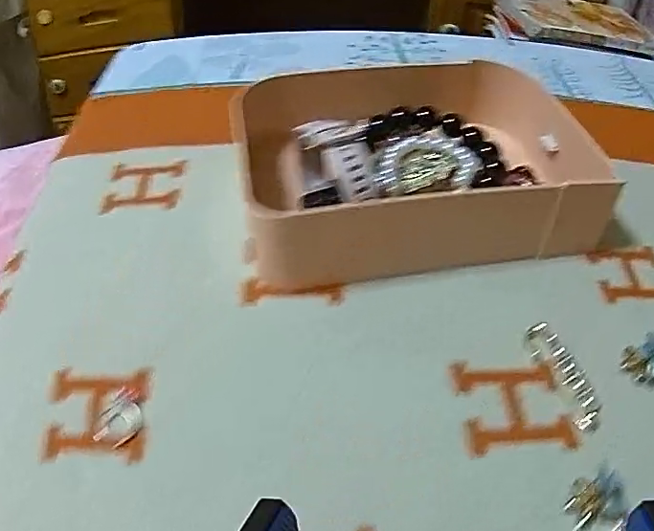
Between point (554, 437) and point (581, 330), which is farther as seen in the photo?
point (581, 330)

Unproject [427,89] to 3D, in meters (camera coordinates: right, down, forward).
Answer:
(0.058, -0.110, 0.352)

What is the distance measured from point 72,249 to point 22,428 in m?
0.106

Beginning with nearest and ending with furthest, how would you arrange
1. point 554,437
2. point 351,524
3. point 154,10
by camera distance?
1. point 351,524
2. point 554,437
3. point 154,10

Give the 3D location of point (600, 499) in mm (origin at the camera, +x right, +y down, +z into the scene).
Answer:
(103, 89, 194)

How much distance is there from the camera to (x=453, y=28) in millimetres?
1090

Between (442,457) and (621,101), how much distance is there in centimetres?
35.3

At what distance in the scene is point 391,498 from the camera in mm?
201

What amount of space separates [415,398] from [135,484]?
0.384ft

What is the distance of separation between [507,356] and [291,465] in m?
0.105

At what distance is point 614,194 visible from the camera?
0.263 metres

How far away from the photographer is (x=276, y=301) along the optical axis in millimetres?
269

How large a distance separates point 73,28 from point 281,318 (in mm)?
1119

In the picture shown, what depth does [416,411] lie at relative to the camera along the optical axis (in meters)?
0.227

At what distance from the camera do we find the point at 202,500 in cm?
20.2

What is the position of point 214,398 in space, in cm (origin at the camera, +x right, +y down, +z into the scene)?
(-4.7, 5.2, 23.3)

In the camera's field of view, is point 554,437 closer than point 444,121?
Yes

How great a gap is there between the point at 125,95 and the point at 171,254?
188mm

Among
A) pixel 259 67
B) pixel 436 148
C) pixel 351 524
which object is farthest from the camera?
pixel 259 67

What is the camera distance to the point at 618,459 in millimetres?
206

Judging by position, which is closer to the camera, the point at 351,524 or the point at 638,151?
the point at 351,524

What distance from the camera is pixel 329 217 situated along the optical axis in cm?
24.5

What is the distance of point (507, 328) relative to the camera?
25.6 centimetres
